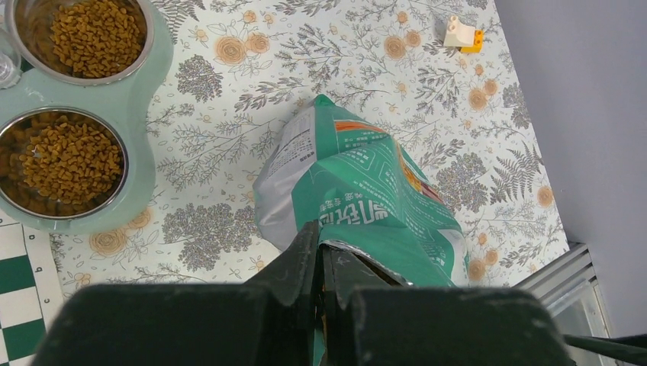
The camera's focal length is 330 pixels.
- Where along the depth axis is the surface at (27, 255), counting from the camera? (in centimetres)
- 36.5 centimetres.
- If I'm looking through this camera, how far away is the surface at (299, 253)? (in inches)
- 4.0 inches.
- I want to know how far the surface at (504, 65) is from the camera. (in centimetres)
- 61.4 centimetres.
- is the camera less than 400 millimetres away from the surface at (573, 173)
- No.
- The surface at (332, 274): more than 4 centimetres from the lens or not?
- Yes.
